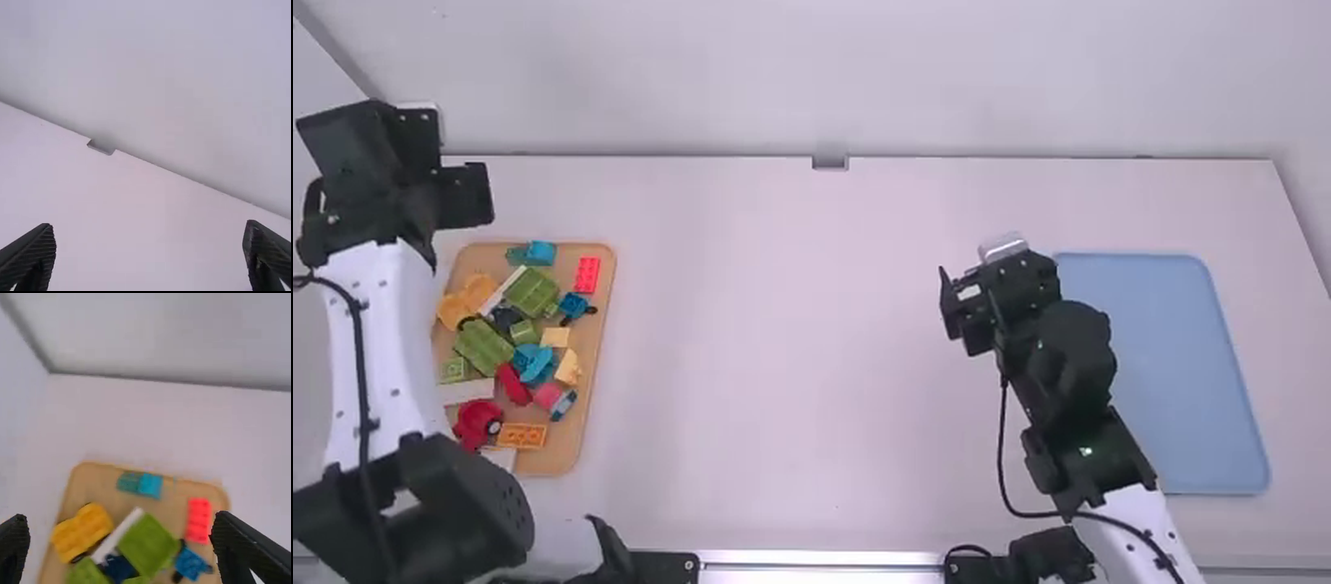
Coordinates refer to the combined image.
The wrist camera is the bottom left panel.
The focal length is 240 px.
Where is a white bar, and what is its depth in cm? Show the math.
Location: (120, 536)
Edges: (95, 561), (143, 509)
Size in the image = √((143 - 95)² + (561 - 509)²) = 71 px
Real size ≈ 9.9 cm
Depth = focal length · real size / size in the image = 240 · 9.9 / 71 = 33.5 cm
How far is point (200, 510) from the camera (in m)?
0.36
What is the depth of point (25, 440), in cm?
49.7
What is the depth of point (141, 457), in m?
0.43
